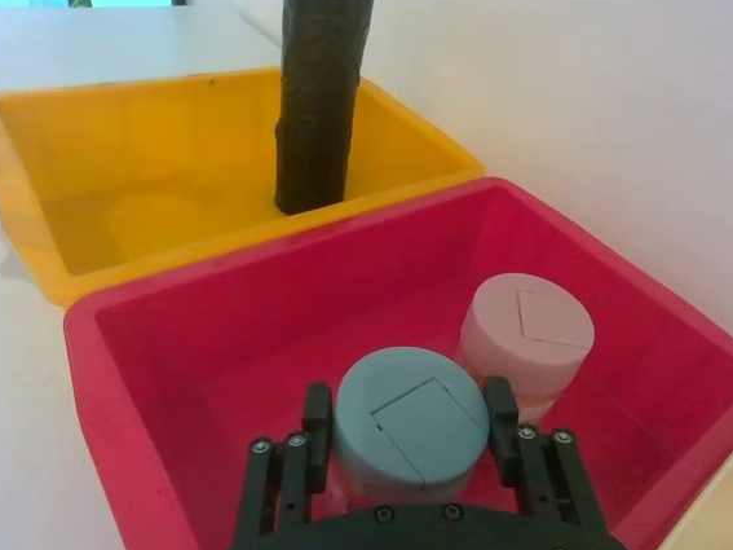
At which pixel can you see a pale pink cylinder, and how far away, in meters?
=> [530, 328], 0.186 metres
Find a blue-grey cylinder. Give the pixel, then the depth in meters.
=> [411, 418], 0.156 metres
